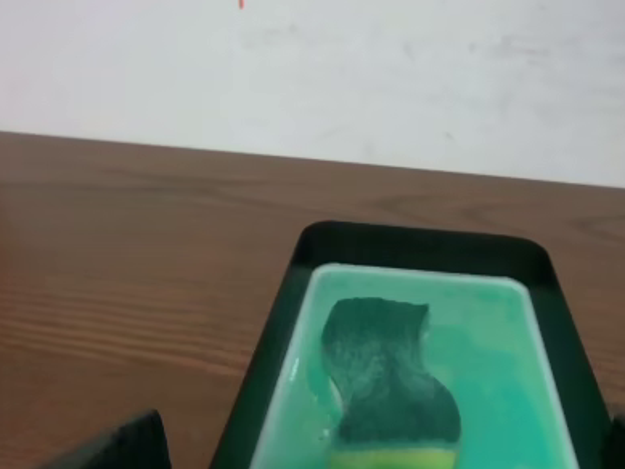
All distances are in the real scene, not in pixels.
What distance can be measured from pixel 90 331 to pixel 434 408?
237 millimetres

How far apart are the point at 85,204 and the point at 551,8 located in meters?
0.49

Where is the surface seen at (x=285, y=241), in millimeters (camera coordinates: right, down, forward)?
(-22, 7, 464)

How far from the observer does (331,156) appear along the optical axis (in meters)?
0.61

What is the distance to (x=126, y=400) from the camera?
315 mm

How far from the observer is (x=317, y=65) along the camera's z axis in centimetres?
56.5

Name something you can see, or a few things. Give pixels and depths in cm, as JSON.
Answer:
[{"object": "dish", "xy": [529, 365], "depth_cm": 32.0}]

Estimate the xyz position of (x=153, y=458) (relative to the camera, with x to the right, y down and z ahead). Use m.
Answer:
(-0.027, 0.039, 0.094)

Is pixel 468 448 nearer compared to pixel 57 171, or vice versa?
pixel 468 448

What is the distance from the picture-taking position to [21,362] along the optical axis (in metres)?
0.34

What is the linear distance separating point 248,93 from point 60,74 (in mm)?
216

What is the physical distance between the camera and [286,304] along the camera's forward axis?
14.81 inches

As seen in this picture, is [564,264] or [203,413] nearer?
[203,413]

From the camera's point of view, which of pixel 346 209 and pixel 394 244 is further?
pixel 346 209

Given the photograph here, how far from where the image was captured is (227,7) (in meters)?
0.56

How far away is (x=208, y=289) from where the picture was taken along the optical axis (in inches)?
16.04

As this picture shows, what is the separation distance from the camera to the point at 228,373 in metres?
0.33

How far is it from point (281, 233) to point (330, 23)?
0.751 feet
